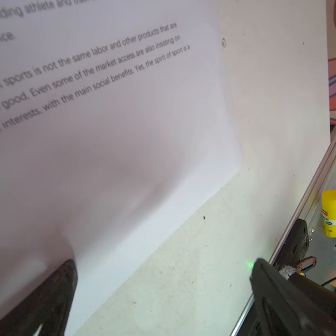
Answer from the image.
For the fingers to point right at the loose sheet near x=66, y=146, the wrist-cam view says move up.
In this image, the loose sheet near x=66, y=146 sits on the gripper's left.
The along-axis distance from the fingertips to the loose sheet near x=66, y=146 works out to 0.9 inches.
